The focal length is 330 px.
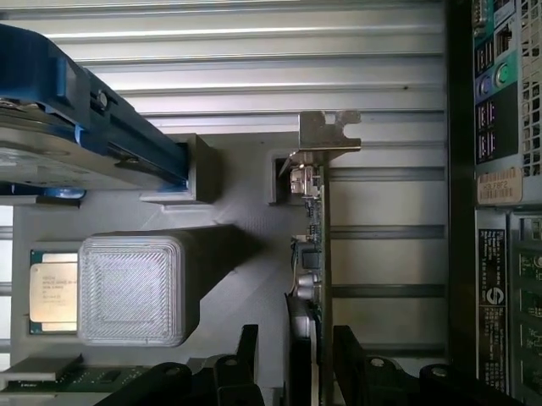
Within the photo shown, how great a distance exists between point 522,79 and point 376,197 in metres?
0.10

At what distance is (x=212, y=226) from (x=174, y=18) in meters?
0.15

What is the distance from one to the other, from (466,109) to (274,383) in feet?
0.70

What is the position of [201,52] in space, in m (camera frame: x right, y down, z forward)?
(-0.049, -0.110, 0.237)

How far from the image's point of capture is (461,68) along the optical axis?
0.21 metres

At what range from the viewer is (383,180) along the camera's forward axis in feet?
0.74

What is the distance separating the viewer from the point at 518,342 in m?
0.20

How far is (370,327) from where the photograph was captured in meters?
0.22

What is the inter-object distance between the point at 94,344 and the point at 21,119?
0.201 ft

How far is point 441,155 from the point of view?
0.739 feet

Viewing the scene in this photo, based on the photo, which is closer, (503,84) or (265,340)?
(503,84)

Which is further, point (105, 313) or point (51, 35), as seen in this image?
point (51, 35)

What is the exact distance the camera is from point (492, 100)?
0.613 feet

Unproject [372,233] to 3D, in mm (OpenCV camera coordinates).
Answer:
(69, 18, 225)

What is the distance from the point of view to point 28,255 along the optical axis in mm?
226

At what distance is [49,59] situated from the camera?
0.08 m

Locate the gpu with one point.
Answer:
[318,245]

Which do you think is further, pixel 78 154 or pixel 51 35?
pixel 51 35
